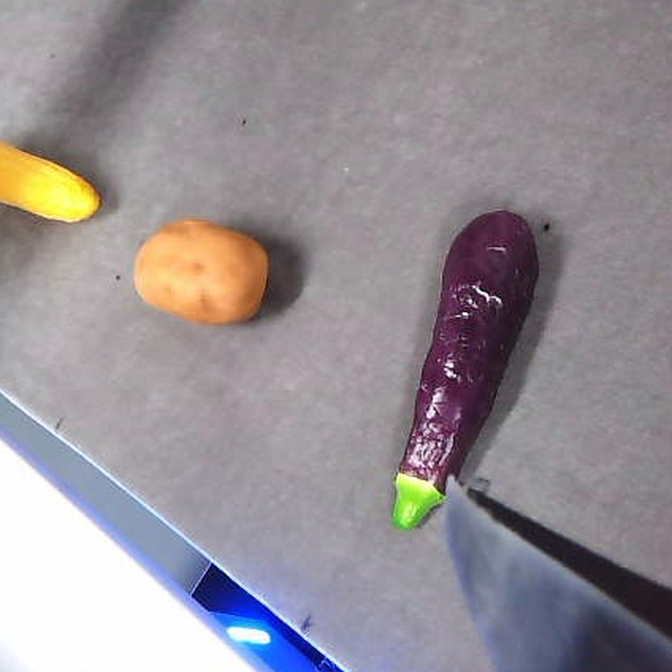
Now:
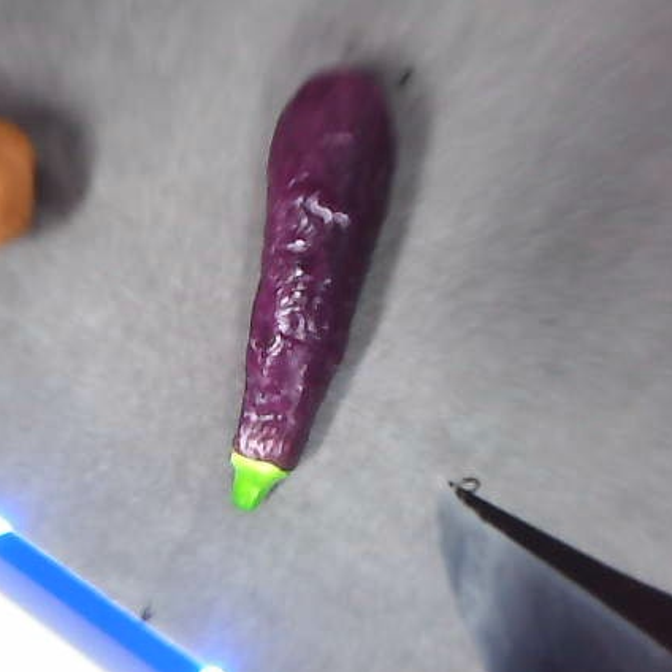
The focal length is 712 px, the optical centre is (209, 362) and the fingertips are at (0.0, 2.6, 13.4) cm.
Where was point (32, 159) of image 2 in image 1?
[267, 268]
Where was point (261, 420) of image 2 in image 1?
[424, 447]
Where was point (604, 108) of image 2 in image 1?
out of view
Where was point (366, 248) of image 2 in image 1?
[513, 330]
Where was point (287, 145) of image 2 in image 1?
[459, 251]
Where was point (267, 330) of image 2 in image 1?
[435, 375]
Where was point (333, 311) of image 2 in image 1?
[487, 366]
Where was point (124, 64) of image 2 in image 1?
[337, 215]
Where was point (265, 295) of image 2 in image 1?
[436, 350]
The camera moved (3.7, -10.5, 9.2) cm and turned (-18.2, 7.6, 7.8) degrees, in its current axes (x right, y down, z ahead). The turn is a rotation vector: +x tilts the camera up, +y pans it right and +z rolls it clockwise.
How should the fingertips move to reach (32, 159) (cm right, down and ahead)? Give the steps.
In image 1: (267, 268)
Lens distortion: small
Without the rotation = (267, 268) rotated by (18.2, -7.6, -7.8) degrees = (142, 18)
Disparity in y = 18 - 159 = -141 px
Pixels from centre = 18 - 362 = -344 px
Depth = (focal length * move down - pixels from centre * move ahead) / disparity = (712 * (-10.5) - (-344) * 9.2) / (-141) = (-7476 - (-3164.8)) / (-141) = -4311.2 / (-141) = 30.6 cm
Right of the camera = (x - centre x) * depth / focal length = (32 - 209) * 30.6 / 712 = -7.6 cm
Down from the camera = (y - centre y) * depth / focal length = (159 - 362) * 30.6 / 712 = -8.7 cm
Offset = (right, down, depth) - fingertips = (-7.6, -8.7, 30.6) - (0.0, 2.6, 13.4) = (-7.6, -11.3, 17.2) cm
Would the fingertips close on that exact spot? no
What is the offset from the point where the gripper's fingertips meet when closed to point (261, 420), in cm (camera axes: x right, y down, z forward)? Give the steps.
In image 1: (424, 447)
Lens distortion: small
Without the rotation = (424, 447) rotated by (18.2, -7.6, -7.8) degrees = (321, 196)
Disparity in y = 196 - 420 = -224 px
Pixels from centre = 196 - 362 = -166 px
Depth = (focal length * move down - pixels from centre * move ahead) / disparity = (712 * (-10.5) - (-166) * 9.2) / (-224) = (-7476 - (-1527.2)) / (-224) = -5948.8 / (-224) = 26.6 cm
Right of the camera = (x - centre x) * depth / focal length = (261 - 209) * 26.6 / 712 = 1.9 cm
Down from the camera = (y - centre y) * depth / focal length = (420 - 362) * 26.6 / 712 = 2.2 cm
Offset = (right, down, depth) - fingertips = (1.9, 2.2, 26.6) - (0.0, 2.6, 13.4) = (1.9, -0.4, 13.2) cm
Would the fingertips close on that exact spot? no
